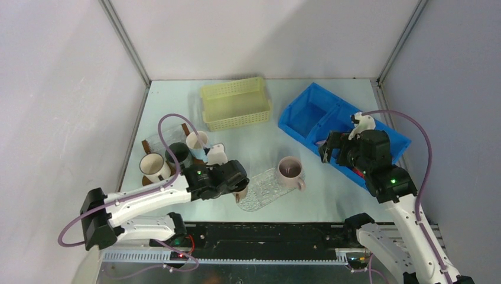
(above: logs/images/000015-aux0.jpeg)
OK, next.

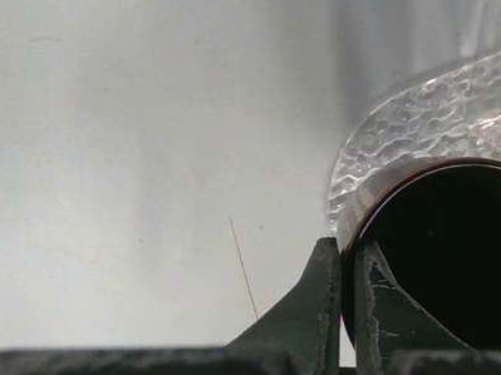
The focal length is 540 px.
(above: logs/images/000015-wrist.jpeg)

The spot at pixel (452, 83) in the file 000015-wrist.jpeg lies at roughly 23.6 cm from the camera.
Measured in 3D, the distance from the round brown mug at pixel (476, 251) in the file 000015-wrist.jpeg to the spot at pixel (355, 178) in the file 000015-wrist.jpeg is 8.6 cm.
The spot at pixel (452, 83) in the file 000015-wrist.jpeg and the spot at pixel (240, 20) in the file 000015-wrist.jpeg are 9.8 cm apart.
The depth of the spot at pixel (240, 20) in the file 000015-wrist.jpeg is 23.1 cm.
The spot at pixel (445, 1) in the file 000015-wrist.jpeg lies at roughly 22.8 cm from the camera.
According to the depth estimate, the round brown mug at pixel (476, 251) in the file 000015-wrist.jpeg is 16.9 cm from the camera.
